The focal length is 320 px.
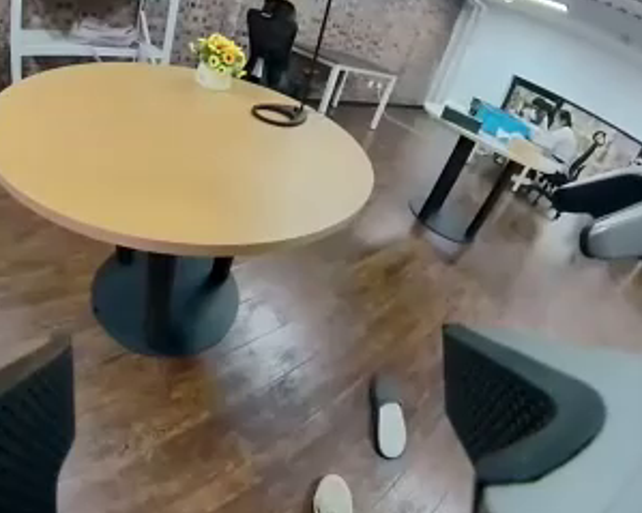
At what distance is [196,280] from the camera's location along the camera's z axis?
134.7cm

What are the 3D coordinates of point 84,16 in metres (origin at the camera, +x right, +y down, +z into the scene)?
(-1.771, -1.785, 1.596)

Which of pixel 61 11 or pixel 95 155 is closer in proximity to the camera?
pixel 95 155

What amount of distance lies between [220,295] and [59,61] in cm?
228.6

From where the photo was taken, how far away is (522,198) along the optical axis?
4.089 meters

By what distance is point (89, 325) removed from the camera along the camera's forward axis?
1.010 meters

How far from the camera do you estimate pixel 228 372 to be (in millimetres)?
1142

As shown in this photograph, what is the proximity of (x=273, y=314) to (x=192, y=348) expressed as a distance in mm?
389

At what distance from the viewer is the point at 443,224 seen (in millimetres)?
2593

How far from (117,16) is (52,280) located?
2217mm

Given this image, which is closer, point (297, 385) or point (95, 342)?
point (95, 342)

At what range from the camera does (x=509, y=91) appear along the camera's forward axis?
18.841 ft

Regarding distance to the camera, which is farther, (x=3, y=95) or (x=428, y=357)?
(x=428, y=357)

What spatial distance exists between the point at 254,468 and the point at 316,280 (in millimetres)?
910

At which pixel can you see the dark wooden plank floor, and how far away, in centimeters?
(187, 419), 96.7 centimeters

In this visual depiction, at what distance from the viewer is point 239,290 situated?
1427 millimetres

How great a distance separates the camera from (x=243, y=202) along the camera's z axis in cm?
55.7

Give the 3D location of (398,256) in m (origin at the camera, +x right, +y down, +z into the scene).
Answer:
(0.485, 0.007, 2.084)
